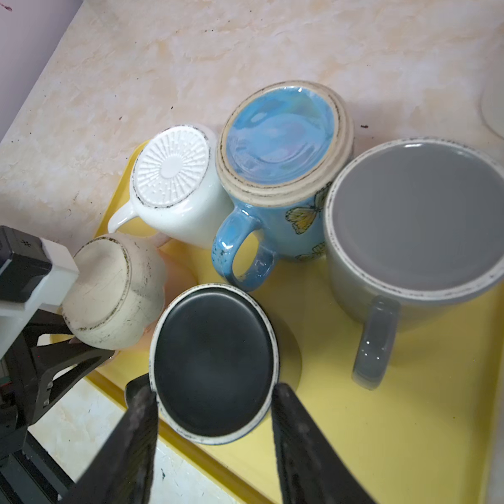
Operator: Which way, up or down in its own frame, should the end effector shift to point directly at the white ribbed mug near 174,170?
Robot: up
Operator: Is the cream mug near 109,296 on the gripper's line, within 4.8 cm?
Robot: no
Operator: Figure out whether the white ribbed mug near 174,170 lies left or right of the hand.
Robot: left
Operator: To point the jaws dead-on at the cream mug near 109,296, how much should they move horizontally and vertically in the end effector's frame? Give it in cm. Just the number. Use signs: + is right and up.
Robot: -7.3, -4.1
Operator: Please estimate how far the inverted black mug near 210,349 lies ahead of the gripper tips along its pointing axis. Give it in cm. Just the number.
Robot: 5.8
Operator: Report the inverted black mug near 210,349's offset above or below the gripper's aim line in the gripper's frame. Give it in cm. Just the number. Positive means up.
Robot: -4.0
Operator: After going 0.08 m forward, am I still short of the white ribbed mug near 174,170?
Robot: yes
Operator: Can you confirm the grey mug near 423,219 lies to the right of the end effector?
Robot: yes
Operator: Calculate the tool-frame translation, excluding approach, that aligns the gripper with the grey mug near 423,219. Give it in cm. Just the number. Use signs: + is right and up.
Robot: +9.6, +3.8
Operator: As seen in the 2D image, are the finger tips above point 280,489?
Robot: yes
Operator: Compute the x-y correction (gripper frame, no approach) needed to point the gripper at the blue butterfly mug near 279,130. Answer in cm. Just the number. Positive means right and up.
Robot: +4.3, +6.6
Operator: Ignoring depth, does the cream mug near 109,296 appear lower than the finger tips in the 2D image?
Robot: no
